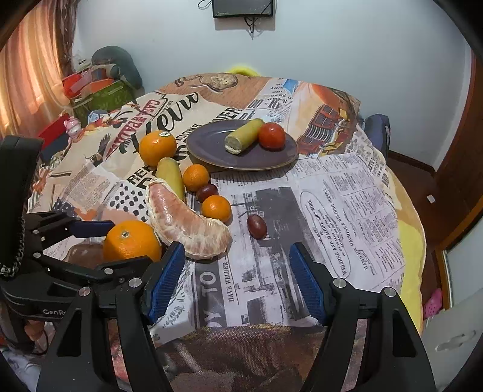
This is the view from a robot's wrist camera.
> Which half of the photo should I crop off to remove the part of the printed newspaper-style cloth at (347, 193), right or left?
right
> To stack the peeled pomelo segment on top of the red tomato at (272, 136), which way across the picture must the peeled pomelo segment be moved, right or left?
right
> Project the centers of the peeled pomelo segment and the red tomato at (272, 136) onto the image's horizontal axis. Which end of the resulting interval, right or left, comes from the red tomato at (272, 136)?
right
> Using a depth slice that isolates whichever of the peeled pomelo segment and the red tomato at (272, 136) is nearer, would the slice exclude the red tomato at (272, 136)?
yes
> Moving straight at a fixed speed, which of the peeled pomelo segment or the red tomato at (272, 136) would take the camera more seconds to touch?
the red tomato
